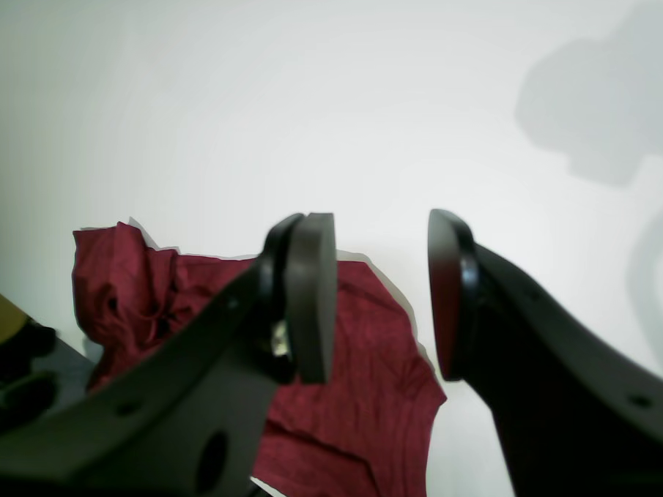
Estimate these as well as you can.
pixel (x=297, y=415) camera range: 33 cm
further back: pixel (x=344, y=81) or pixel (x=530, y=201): pixel (x=344, y=81)
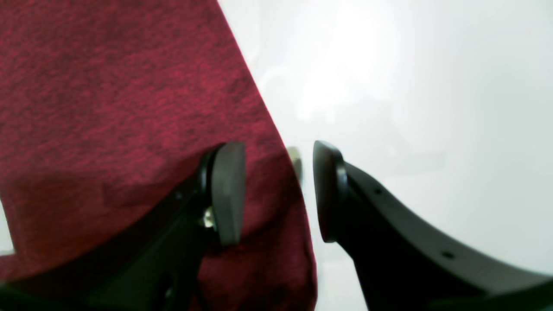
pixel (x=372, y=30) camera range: 13 cm
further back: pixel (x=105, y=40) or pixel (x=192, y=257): pixel (x=105, y=40)
